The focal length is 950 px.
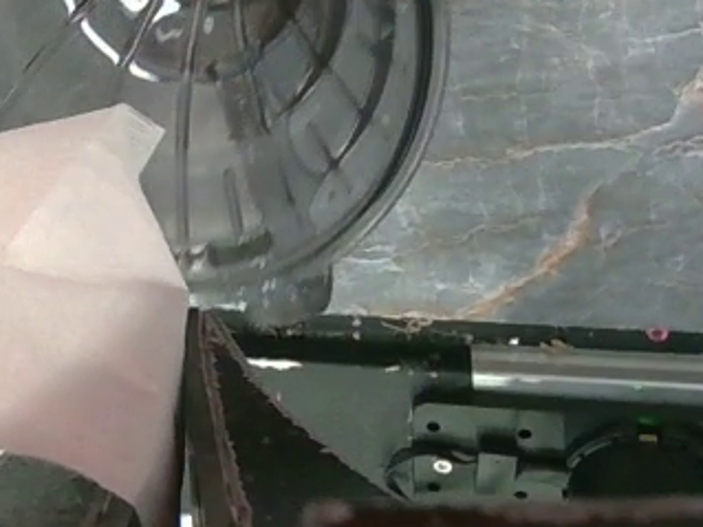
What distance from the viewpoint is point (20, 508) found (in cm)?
7.3

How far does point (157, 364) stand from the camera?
0.383ft

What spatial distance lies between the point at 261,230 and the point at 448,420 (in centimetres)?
29.2

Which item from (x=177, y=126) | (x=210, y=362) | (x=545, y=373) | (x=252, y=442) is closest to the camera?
(x=252, y=442)

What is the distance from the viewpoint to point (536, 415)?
17.74 inches

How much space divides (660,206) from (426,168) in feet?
0.290

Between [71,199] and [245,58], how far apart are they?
0.064m

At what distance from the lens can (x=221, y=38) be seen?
19.6cm

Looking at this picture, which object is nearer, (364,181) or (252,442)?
(252,442)

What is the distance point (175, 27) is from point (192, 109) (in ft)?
0.064

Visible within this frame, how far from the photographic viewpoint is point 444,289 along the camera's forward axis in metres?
0.422

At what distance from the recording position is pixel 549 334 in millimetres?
436

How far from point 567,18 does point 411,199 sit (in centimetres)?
9.4

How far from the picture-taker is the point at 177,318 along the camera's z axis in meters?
0.131

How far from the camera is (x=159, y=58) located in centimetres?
19.8

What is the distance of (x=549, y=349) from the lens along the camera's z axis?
1.447ft

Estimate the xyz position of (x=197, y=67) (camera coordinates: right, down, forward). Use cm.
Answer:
(-3.3, -4.1, 19.6)

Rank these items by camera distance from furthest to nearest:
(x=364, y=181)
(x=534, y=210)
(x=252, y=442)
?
(x=534, y=210), (x=364, y=181), (x=252, y=442)

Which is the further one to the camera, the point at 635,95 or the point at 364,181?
the point at 635,95

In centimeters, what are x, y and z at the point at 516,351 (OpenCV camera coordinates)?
(7.1, 3.9, 44.4)

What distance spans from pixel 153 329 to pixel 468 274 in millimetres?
299

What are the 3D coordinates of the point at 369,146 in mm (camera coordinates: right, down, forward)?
(3, -21, 172)

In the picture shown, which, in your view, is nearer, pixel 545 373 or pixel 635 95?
pixel 635 95
